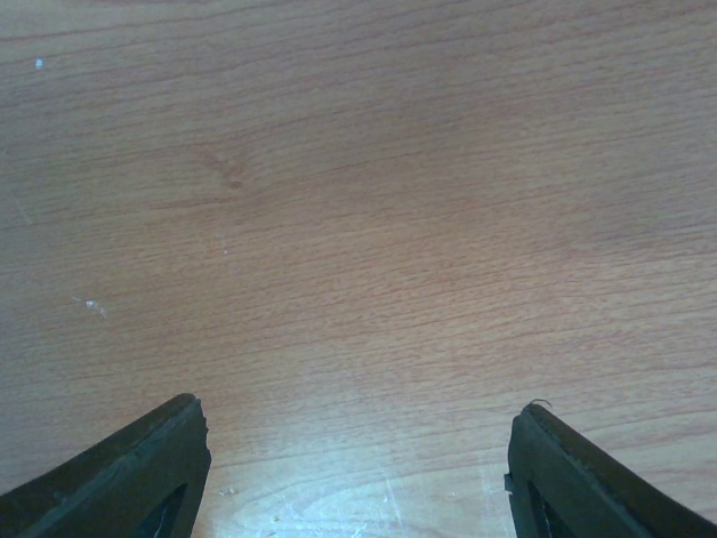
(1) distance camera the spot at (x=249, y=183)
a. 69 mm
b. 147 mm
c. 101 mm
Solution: b
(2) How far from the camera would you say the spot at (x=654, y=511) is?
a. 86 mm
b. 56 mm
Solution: b
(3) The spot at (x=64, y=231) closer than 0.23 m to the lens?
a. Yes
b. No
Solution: a
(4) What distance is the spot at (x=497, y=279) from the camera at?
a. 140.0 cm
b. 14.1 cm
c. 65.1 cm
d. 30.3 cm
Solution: b
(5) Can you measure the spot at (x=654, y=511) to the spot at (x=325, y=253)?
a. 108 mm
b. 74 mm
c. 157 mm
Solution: a
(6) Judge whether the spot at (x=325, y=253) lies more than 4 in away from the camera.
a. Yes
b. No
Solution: a
